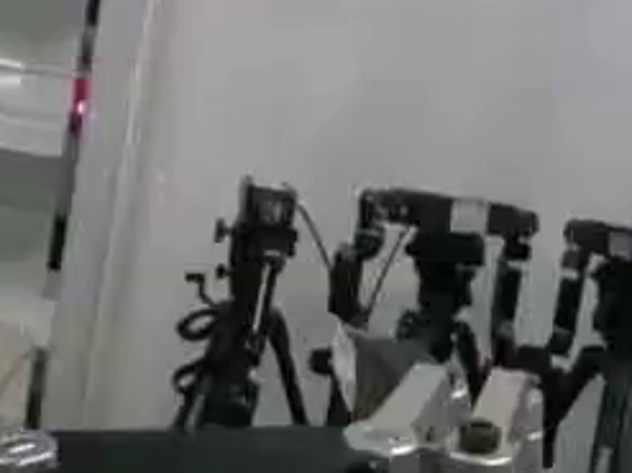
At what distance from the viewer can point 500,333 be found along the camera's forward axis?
1363mm

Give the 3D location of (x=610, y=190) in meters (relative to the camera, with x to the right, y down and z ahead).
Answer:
(0.540, -0.091, 1.728)

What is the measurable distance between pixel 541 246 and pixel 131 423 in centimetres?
82.4

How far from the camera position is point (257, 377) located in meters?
1.109

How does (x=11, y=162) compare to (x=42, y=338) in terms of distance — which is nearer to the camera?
(x=42, y=338)

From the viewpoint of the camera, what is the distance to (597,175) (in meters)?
1.719

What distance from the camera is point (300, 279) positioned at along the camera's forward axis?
5.312 feet

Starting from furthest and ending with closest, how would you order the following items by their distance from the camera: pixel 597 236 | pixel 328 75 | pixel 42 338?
pixel 328 75 → pixel 597 236 → pixel 42 338

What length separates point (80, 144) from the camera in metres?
0.904

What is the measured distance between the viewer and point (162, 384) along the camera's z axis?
1547mm

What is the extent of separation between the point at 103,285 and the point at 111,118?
1.030 ft

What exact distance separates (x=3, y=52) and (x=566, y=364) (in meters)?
1.047

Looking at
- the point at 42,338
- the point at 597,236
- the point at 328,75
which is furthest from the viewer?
the point at 328,75

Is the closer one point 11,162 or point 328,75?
point 11,162

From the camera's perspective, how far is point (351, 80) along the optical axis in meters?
1.612

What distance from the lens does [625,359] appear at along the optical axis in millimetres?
1271

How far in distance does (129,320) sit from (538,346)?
2.331 feet

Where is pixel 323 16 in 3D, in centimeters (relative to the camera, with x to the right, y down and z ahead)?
(0.9, -41.0, 158.8)

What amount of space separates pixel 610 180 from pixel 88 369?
3.414 feet

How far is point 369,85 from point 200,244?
433mm

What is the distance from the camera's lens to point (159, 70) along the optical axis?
5.021 ft

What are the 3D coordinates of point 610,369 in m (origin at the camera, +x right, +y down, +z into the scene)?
(0.393, 0.180, 1.278)

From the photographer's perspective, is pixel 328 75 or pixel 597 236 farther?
pixel 328 75
